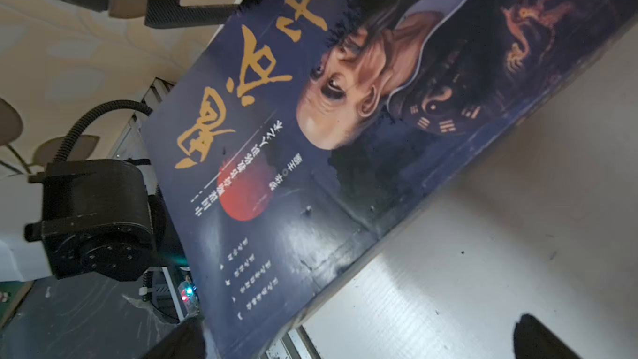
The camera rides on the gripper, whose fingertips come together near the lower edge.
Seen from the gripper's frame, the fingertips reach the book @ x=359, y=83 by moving 2 millimetres to the right, 56 millimetres up and 62 millimetres forward.
